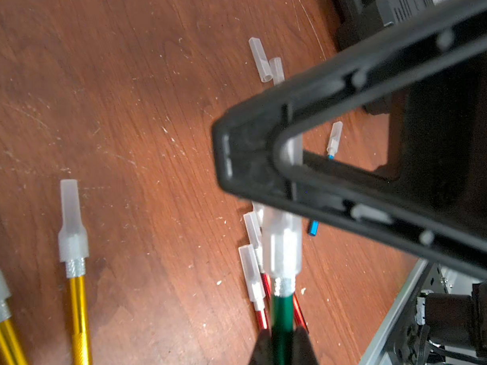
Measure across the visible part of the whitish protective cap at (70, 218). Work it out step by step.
True span ~ 4.8 cm
Edge pixels: (66, 179), (76, 276)
Span in the image = sqrt((76 - 66)**2 + (276 - 179)**2) = 98 px
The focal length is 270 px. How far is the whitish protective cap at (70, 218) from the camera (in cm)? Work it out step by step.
Distance from the camera = focal length * true span / span in the image = 270 * 4.8 / 98 = 13.2 cm
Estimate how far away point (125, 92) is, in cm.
18.0
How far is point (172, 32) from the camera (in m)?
0.21
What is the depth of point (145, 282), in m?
0.17
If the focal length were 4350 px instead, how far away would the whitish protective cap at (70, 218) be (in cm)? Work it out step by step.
Distance from the camera = focal length * true span / span in the image = 4350 * 4.8 / 98 = 213.1 cm
